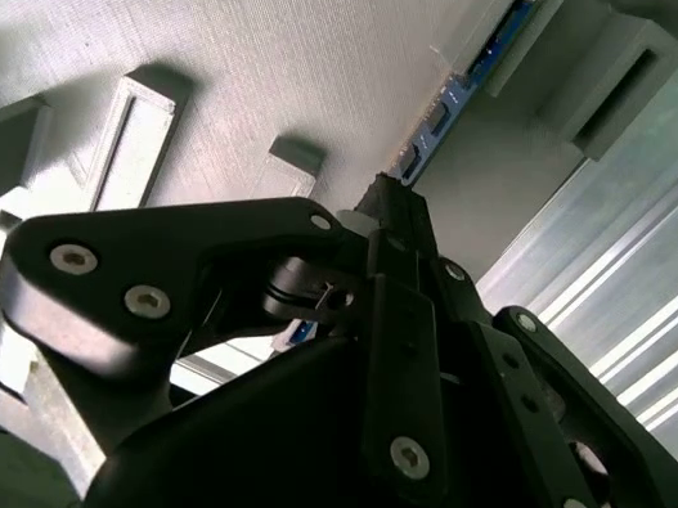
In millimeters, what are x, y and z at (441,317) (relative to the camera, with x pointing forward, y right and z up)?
(110, 22, -14)

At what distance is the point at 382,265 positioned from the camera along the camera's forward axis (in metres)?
0.109

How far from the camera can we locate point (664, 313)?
0.200 metres

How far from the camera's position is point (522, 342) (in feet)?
0.369

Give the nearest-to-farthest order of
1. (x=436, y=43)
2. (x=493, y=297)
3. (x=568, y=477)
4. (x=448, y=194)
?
(x=568, y=477) < (x=436, y=43) < (x=448, y=194) < (x=493, y=297)

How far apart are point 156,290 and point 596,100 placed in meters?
0.121

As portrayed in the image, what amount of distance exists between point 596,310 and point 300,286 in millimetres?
144

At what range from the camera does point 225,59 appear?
0.154 meters

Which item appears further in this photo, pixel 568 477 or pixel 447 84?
pixel 447 84

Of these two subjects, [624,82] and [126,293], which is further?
[624,82]

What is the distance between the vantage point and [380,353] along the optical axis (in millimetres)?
81

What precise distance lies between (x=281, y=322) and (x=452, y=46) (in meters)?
0.092

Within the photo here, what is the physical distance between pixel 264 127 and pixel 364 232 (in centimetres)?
5.8

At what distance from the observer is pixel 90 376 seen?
73mm

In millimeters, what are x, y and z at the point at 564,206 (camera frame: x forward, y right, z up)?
(178, 80, 17)

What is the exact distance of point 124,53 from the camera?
0.507ft

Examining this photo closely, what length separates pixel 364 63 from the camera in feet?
0.499
